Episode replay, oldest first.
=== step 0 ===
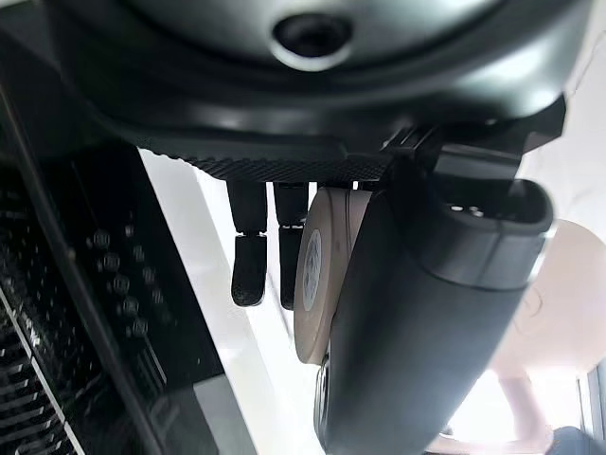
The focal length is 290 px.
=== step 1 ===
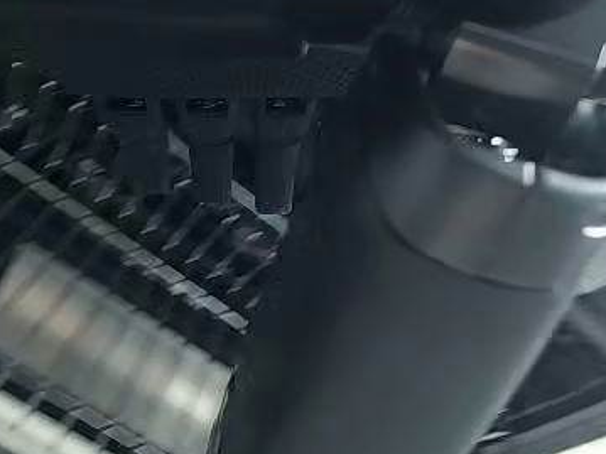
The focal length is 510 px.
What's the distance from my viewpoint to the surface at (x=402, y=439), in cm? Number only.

7.7

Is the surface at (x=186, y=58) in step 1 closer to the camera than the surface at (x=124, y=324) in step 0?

Yep

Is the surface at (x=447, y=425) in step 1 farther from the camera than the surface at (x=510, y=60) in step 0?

Yep

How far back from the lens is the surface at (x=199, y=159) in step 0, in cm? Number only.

6.6

